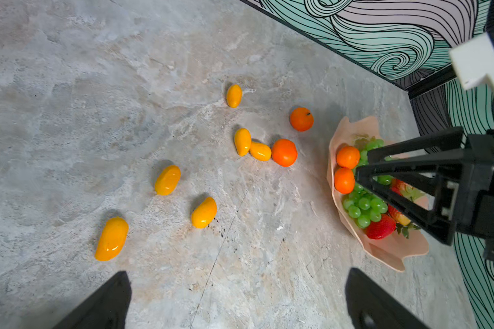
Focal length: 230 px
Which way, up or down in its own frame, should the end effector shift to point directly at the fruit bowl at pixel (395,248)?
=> down
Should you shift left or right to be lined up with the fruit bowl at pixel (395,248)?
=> right
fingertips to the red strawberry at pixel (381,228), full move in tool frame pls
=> right by 234 mm, down by 187 mm and forward by 213 mm
